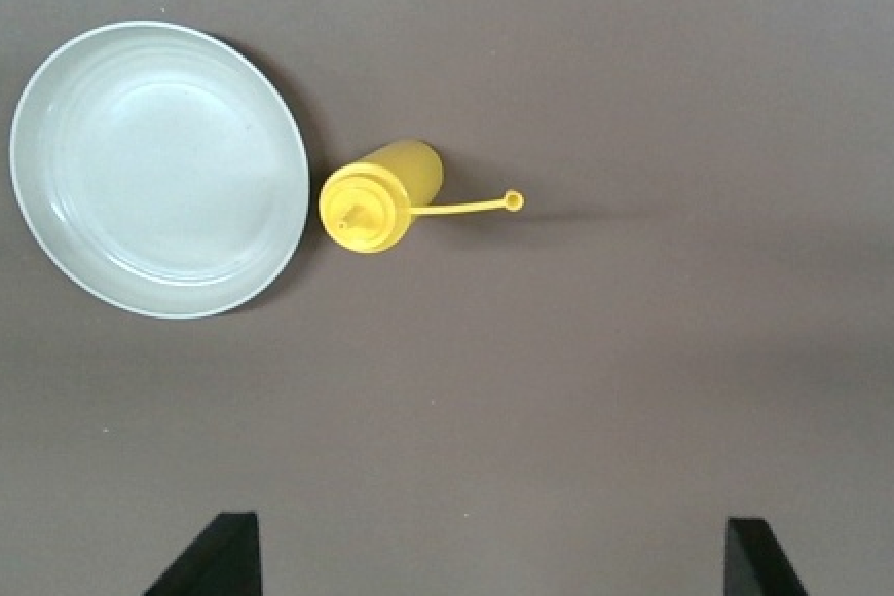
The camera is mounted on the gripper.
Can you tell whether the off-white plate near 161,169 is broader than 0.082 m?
Yes
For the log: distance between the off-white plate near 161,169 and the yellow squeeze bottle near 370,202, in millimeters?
227 mm
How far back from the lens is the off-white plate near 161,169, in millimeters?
539 mm
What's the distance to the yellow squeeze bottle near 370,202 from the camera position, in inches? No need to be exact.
16 in
